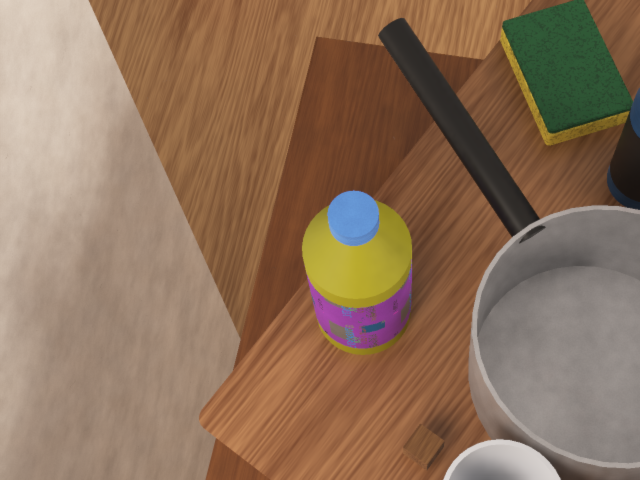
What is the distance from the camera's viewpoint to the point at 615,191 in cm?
79.9

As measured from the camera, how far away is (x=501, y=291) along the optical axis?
0.763 m

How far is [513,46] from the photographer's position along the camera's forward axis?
32.90 inches

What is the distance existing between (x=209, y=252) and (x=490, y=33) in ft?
2.145

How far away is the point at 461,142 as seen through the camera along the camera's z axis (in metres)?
0.715

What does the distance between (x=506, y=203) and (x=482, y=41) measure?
52.44 inches

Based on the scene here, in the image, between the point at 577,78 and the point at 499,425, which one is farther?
the point at 577,78

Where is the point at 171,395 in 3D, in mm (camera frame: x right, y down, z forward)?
(-192, 201, 1406)

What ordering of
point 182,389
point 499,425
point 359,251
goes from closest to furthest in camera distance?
point 359,251 → point 499,425 → point 182,389

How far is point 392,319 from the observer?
72.4 centimetres

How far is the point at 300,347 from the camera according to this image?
2.554 ft

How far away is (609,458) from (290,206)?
0.960 ft

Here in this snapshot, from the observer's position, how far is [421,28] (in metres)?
2.002

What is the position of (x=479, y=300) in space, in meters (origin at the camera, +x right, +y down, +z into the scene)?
(0.100, 0.038, 0.682)

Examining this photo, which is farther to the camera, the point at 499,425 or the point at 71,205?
the point at 71,205

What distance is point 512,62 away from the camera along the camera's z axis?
849 millimetres

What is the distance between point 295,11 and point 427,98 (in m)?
1.359
